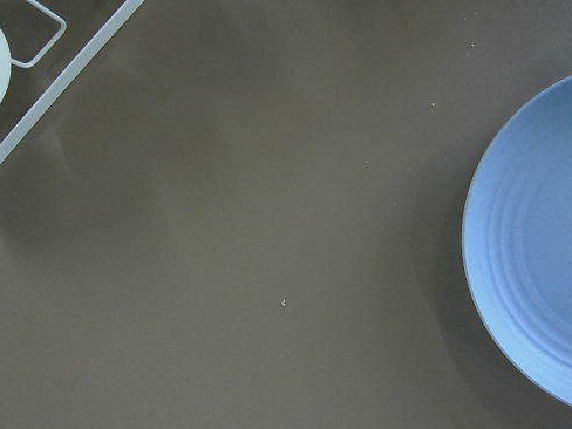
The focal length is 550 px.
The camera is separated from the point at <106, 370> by 399 mm.
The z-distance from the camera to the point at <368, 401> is 371 mm.
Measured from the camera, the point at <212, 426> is 386 mm away.
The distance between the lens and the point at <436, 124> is 372 mm.
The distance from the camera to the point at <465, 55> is 371 mm.
